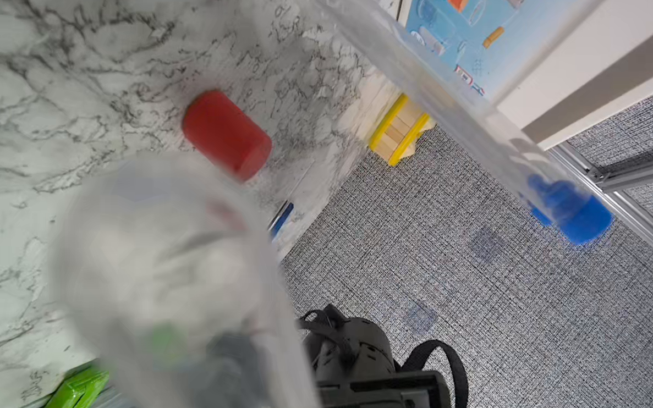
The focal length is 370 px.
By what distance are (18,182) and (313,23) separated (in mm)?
175

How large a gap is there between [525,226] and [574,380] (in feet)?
1.151

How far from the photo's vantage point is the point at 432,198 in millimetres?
906

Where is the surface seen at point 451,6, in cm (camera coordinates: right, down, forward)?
(9.3, -13.5, 28.4)

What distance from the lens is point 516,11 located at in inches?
9.49

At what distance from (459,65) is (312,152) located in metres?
0.178

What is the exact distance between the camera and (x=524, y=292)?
33.98 inches

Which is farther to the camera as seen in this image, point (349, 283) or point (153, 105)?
point (349, 283)

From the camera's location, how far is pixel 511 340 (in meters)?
0.849

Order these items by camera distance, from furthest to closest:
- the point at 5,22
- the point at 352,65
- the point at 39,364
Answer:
the point at 352,65 > the point at 39,364 > the point at 5,22

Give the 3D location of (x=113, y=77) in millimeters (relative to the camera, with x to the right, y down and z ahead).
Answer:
(-76, -42, 135)

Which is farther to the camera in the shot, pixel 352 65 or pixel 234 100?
pixel 352 65

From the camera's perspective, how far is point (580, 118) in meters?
0.245

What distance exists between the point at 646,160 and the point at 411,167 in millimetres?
466

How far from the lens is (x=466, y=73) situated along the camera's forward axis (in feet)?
1.070

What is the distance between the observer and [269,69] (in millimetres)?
227

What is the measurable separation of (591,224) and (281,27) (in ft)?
0.559

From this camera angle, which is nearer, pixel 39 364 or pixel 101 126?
pixel 101 126

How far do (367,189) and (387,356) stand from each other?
0.695 meters

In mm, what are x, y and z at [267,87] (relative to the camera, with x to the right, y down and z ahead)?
(-37, -68, 239)

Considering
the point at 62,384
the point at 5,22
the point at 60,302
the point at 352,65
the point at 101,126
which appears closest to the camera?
the point at 5,22

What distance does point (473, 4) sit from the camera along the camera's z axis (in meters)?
0.266

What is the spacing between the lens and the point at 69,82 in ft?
0.401
